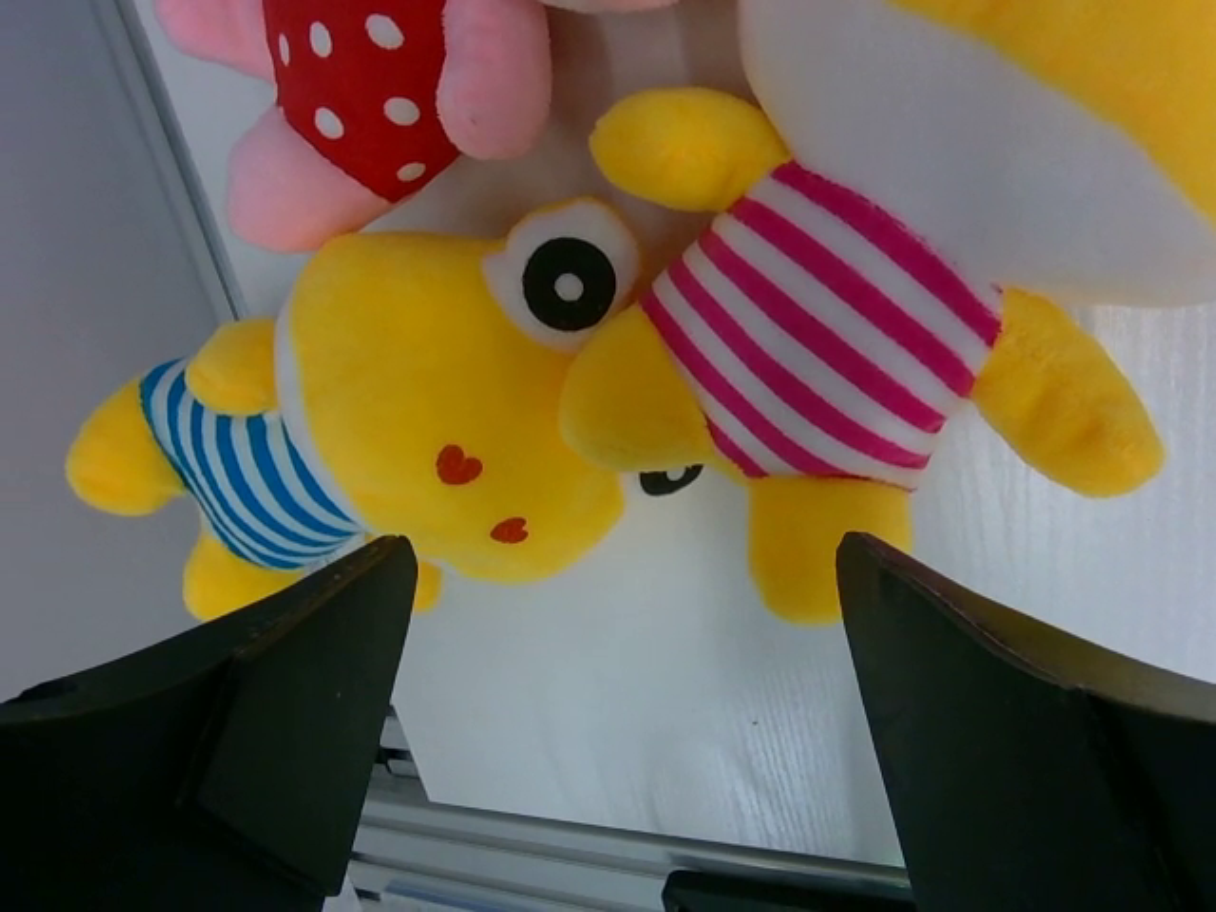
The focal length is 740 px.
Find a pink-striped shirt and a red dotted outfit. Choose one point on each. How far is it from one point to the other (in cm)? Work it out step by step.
Pink-striped shirt: at (829, 341), depth ≈ 15.6 cm
Red dotted outfit: at (356, 61), depth ≈ 18.1 cm
Gap in the image plane ≈ 13.1 cm
Depth gap = 18.1 − 15.6 = 2.5 cm
Straight-line distance = √(gap in the image plane² + depth gap²) = √(13.1² + 2.5²) = 13.3 cm
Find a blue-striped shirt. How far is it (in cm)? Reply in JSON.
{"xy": [268, 508], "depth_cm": 24.1}
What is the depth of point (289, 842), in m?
0.10
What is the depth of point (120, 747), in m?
0.07
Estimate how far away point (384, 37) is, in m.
0.18
